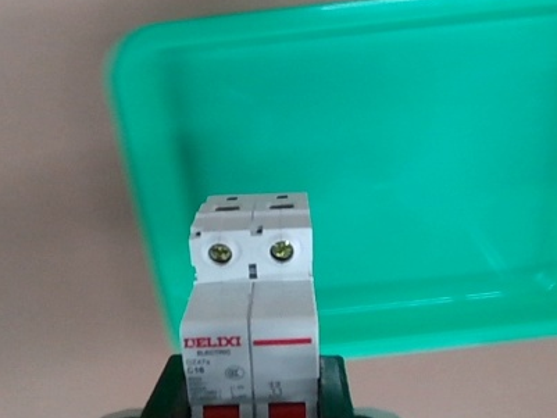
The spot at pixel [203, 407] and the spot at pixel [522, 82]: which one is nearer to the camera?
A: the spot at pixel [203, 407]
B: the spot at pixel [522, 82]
A: the spot at pixel [203, 407]

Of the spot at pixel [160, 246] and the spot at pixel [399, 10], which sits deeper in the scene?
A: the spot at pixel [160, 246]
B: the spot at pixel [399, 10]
A: the spot at pixel [160, 246]

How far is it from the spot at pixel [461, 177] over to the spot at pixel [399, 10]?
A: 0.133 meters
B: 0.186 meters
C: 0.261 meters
A: 0.133 meters

